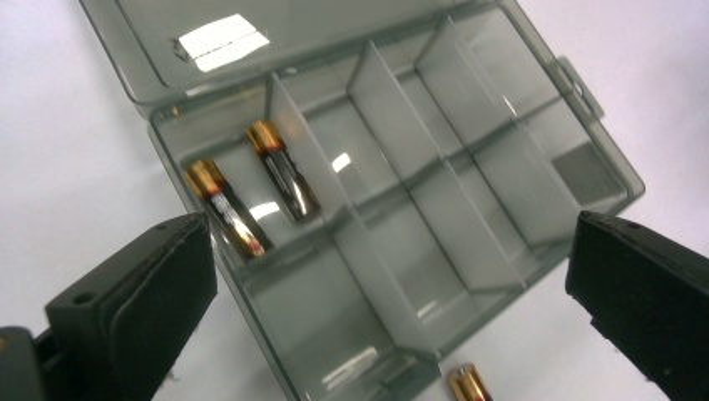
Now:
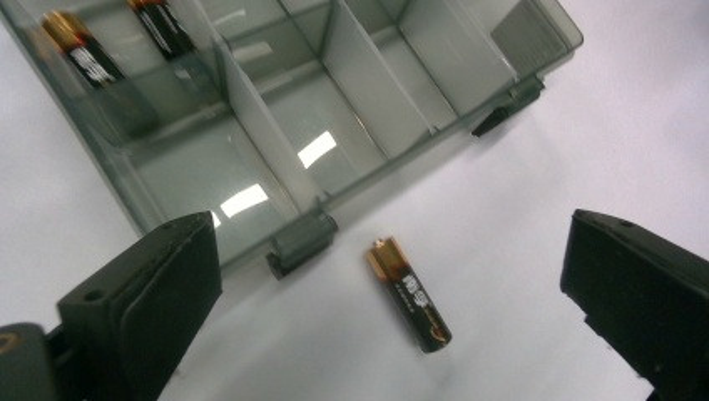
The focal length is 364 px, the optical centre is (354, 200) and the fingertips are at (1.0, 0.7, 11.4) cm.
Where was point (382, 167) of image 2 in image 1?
[476, 320]
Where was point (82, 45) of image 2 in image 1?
[220, 192]
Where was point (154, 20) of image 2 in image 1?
[277, 164]
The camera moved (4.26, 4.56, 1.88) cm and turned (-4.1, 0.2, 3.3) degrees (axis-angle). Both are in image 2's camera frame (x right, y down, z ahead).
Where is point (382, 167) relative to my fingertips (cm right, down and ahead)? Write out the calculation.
In image 1: (476, 320)
Lens distortion: small
With the camera's turn undone = (476, 320) rotated by (4.1, -0.2, -3.3) degrees = (478, 285)
Disparity in y = 285 − 167 = 118 px
Pixels from centre = 285 − 200 = 85 px
Depth = (focal length × move down − pixels from centre × move ahead) ÷ disparity = (364 × 4.56 − 85 × 1.88) ÷ 118 = (1659.84 − 159.8) ÷ 118 = 1500.04 ÷ 118 = 12.7 cm
Right of the camera = (x − centre x) × depth ÷ focal length = (382 − 354) × 12.7 ÷ 364 = 1.0 cm
Down from the camera = (y − centre y) × depth ÷ focal length = (167 − 200) × 12.7 ÷ 364 = -1.2 cm
From the fingertips = (right, down, depth) − fingertips = (1.0, -1.2, 12.7) − (1.0, 0.7, 11.4) = (0.0, -1.9, 1.3) cm
Would closing now pinch that exact spot? no
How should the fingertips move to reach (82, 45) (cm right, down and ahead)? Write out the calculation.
In image 1: (220, 192)
Lens distortion: small
With the camera's turn undone = (220, 192) rotated by (4.1, -0.2, -3.3) degrees = (217, 174)
Disparity in x = 217 − 82 = 135 px
Pixels from centre = 217 − 354 = -137 px
Depth = (focal length × move right − pixels from centre × move ahead) ÷ disparity = (364 × 4.26 − (-137) × 1.88) ÷ 135 = (1550.64 − (-257.56)) ÷ 135 = 1808.2 ÷ 135 = 13.4 cm
Right of the camera = (x − centre x) × depth ÷ focal length = (82 − 354) × 13.4 ÷ 364 = -10.0 cm
Down from the camera = (y − centre y) × depth ÷ focal length = (45 − 200) × 13.4 ÷ 364 = -5.7 cm
From the fingertips = (right, down, depth) − fingertips = (-10.0, -5.7, 13.4) − (1.0, 0.7, 11.4) = (-11.0, -6.4, 2.0) cm
Would closing now pinch that exact spot? no
